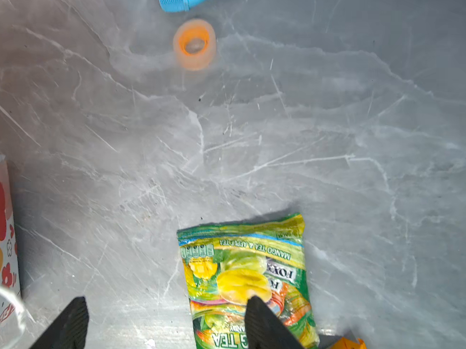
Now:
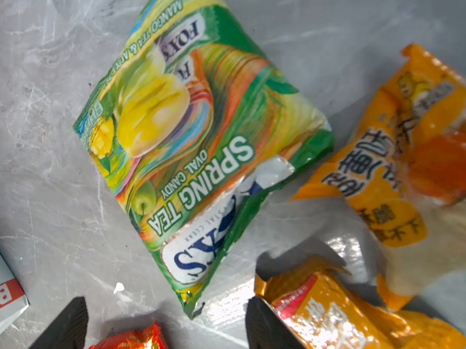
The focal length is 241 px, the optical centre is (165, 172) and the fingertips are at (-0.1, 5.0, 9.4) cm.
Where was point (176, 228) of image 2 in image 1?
out of view
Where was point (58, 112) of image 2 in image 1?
[168, 213]
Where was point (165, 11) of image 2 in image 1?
[279, 251]
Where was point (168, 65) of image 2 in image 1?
[267, 273]
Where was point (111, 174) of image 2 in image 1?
[196, 288]
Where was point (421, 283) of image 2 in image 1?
out of view
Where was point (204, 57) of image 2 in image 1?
[288, 290]
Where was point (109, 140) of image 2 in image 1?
[209, 274]
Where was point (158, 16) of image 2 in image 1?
[274, 248]
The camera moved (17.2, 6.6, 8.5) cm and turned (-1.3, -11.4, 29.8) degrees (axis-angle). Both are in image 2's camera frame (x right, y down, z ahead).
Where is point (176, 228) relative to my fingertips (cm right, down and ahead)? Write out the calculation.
In image 1: out of view, so can't triangulate
Depth: about 12.9 cm
Right of the camera: about 0.6 cm
Down from the camera: about 2.8 cm
Offset = (right, down, depth) - fingertips = (0.6, 2.8, 12.9) - (-0.1, 5.0, 9.4) = (0.7, -2.2, 3.5) cm
Is that point where the fingertips would close? no
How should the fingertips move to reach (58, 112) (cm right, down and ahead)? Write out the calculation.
In image 1: (168, 213)
Lens distortion: small
Without the rotation = (168, 213) rotated by (1.3, 11.4, -29.8) degrees = (234, 189)
Disparity in x = 234 - 58 = 176 px
Pixels from centre = 234 - 165 = 69 px
Depth = (focal length * move right - pixels from centre * move ahead) / disparity = (241 * 17.2 - 69 * 8.5) / 176 = (4145.2 - 586.5) / 176 = 3558.7 / 176 = 20.2 cm
Right of the camera: about -9.0 cm
Down from the camera: about -4.7 cm
Offset = (right, down, depth) - fingertips = (-9.0, -4.7, 20.2) - (-0.1, 5.0, 9.4) = (-8.9, -9.7, 10.8) cm
Is that point where the fingertips would close? no
